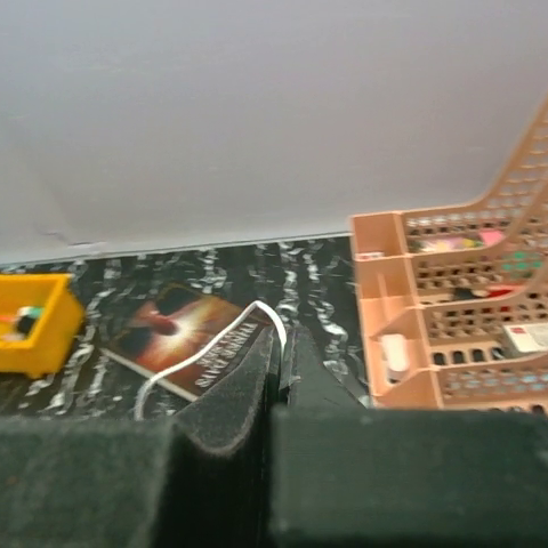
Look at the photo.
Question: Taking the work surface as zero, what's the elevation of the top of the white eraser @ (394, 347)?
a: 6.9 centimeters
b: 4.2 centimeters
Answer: a

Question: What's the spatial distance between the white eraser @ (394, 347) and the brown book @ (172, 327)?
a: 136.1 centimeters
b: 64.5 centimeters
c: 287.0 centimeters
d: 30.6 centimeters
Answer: d

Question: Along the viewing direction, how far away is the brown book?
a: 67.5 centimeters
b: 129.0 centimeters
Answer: a

